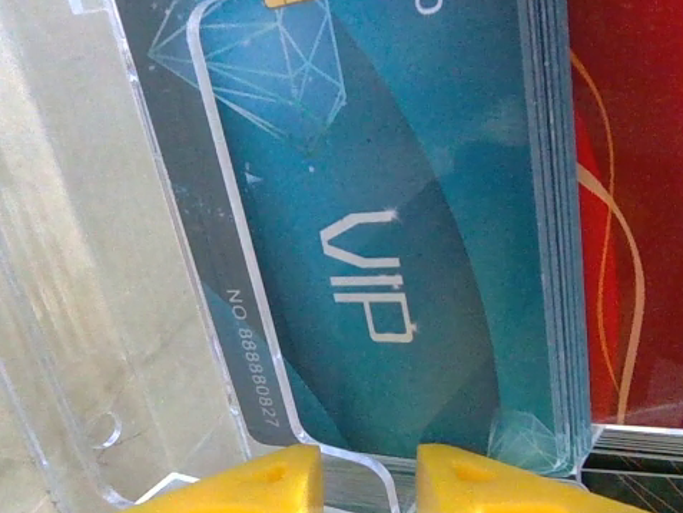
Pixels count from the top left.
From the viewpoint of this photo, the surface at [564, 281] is 7.6 cm away.
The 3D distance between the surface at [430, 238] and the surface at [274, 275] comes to 2.5 cm.
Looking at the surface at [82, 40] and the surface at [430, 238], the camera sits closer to the surface at [430, 238].
